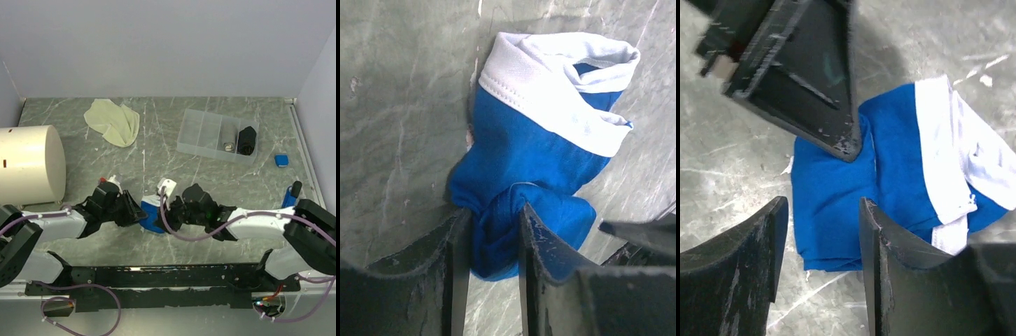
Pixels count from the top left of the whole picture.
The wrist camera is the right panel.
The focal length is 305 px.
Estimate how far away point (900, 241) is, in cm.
9.0
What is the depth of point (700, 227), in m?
0.216
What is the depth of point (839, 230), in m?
0.171
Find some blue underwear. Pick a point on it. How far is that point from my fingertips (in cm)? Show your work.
Where the fingertips would meet: pixel (823, 204), depth ~ 14.9 cm
Blue underwear: pixel (833, 182), depth ~ 17.6 cm
Forward = object depth - fingertip depth = 17.6 - 14.9 = 2.7 cm
Right of the fingertips ~ 0.5 cm
Down from the fingertips ~ -1.0 cm
Straight-line distance = sqrt(forward**2 + right**2 + down**2) = sqrt(2.7**2 + 0.5**2 + (-1.0)**2) = 2.9 cm
